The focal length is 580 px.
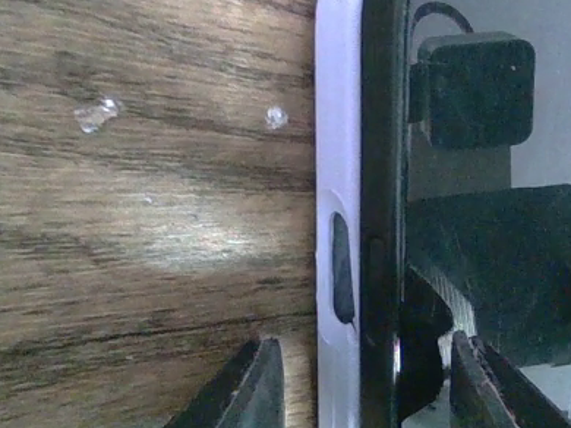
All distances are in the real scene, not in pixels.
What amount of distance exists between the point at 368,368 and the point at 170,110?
0.166 ft

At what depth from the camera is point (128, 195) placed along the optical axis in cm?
8.1

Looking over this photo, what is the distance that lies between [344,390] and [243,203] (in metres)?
0.035

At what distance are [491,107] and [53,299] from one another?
7.1cm

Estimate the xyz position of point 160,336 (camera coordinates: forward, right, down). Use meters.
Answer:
(0.090, -0.018, 0.018)

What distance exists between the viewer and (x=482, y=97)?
0.089 m

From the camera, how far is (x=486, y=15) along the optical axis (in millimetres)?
85

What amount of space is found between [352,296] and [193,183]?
0.099 feet

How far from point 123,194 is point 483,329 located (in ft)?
0.221

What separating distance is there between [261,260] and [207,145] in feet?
0.070

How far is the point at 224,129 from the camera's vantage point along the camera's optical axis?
3.37 inches

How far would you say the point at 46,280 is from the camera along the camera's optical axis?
79 mm

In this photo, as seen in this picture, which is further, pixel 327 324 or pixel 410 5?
pixel 327 324

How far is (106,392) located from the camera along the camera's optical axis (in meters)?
0.088

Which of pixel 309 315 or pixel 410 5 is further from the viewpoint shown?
pixel 309 315

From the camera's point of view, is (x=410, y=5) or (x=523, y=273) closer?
(x=410, y=5)

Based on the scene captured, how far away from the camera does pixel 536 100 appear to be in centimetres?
9.7

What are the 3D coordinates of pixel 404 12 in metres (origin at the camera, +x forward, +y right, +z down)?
(0.077, 0.016, -0.028)

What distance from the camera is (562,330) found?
4.75 inches

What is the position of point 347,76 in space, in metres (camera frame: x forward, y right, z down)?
(0.081, 0.009, -0.020)

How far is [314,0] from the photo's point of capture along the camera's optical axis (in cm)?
8.7
